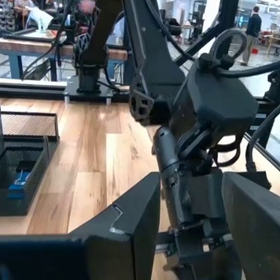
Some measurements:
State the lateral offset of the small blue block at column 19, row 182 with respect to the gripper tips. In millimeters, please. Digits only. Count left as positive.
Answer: 225
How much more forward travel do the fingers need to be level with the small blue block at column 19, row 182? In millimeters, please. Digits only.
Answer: 214
